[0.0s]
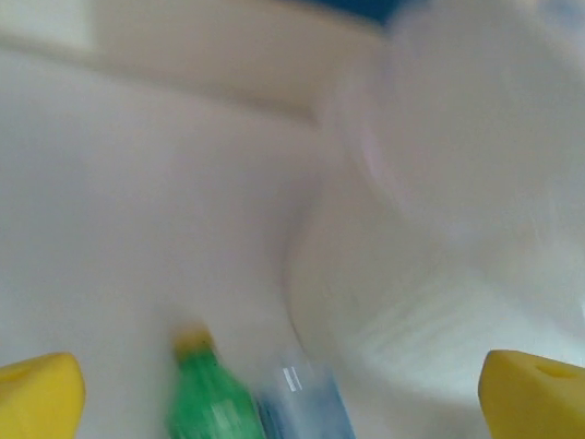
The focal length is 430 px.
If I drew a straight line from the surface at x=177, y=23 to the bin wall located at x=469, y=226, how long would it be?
420 millimeters
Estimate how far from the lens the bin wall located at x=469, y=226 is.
199 millimeters
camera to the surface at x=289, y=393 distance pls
297 millimeters
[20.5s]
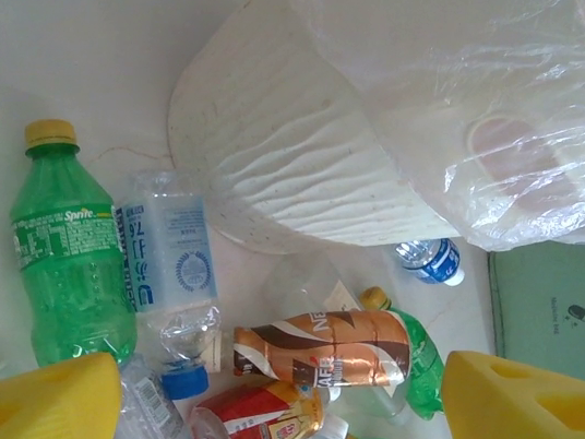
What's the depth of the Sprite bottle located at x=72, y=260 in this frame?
244 millimeters
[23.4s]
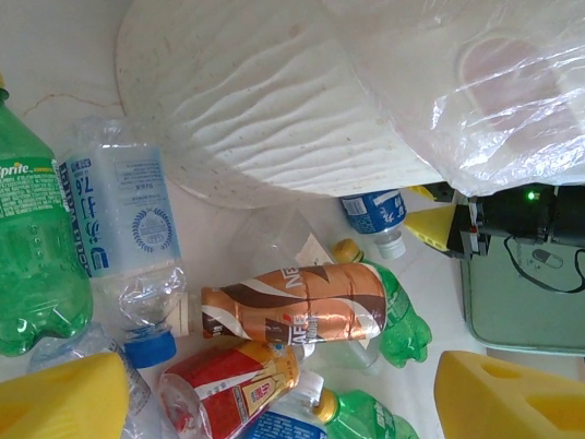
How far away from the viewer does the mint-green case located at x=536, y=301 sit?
623 millimeters
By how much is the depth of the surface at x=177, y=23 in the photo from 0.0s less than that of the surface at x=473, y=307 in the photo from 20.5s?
186 millimeters
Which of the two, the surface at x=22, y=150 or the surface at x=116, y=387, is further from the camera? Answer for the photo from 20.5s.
The surface at x=22, y=150
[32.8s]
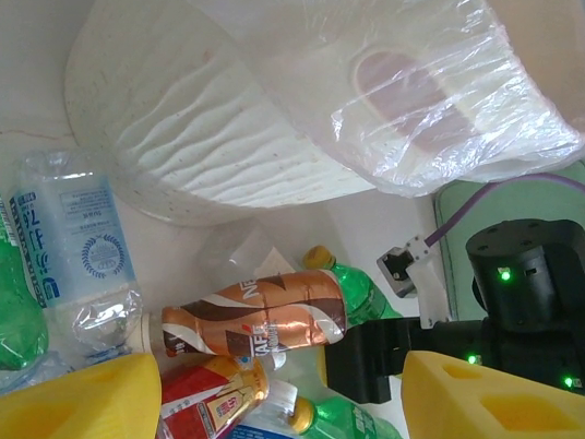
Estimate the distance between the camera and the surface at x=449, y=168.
187 millimeters
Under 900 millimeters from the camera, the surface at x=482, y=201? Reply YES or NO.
YES
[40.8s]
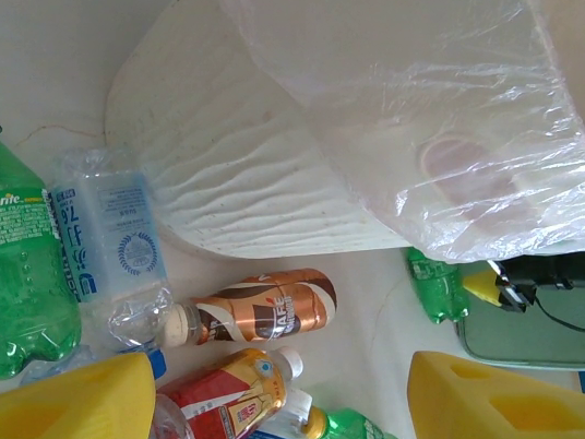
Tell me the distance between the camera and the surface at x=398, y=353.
570 millimeters
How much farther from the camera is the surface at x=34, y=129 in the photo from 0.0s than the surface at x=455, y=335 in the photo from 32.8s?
84 millimeters
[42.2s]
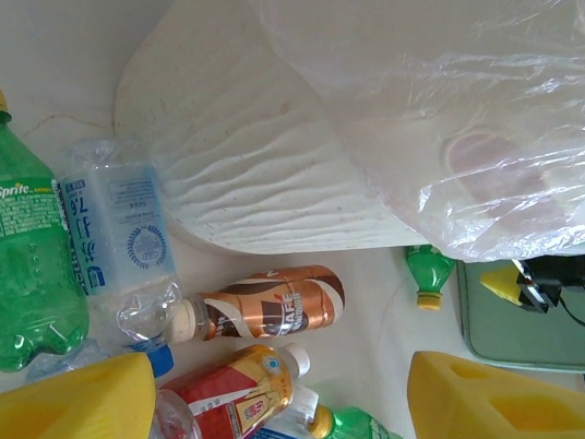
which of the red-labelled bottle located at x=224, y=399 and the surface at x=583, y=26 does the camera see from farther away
The red-labelled bottle located at x=224, y=399
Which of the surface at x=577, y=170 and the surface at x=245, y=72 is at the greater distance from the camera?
The surface at x=245, y=72
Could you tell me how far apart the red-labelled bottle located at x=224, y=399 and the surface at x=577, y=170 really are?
250 millimeters
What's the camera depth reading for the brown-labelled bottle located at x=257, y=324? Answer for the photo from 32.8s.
309 millimeters
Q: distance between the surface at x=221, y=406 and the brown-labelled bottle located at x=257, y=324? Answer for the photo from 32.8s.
65 millimeters
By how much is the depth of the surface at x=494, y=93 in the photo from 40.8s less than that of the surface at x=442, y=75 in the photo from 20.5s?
38 millimeters
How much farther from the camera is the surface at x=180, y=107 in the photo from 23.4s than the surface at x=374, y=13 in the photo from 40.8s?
116 millimeters
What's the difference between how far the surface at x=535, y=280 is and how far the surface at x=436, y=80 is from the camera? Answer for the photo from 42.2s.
325 millimeters
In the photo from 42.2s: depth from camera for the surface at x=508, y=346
642 millimeters
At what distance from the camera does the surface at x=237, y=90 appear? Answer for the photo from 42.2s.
216 millimeters
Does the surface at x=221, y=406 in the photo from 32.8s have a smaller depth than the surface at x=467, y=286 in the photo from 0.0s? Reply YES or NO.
NO
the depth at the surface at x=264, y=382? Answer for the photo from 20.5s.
353 millimeters
